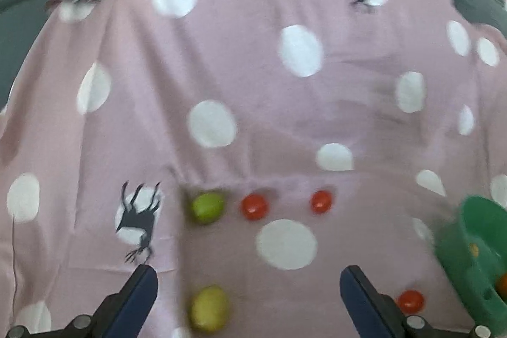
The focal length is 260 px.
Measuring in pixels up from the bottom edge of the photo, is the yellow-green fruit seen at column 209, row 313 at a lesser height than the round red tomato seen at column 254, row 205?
yes
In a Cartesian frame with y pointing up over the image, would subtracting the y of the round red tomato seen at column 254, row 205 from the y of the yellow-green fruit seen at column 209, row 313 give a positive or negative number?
negative
